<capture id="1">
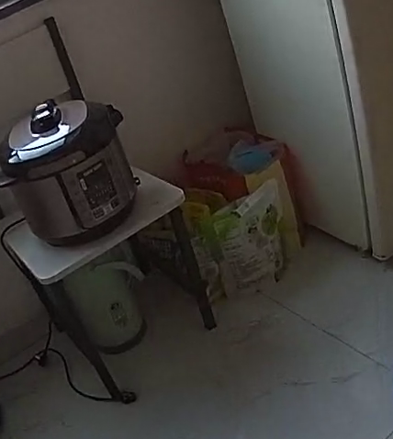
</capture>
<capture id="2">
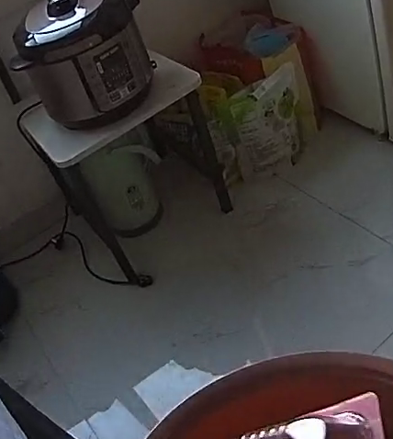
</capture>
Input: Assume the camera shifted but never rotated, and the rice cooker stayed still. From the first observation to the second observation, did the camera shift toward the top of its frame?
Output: no
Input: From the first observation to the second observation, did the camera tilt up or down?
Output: down
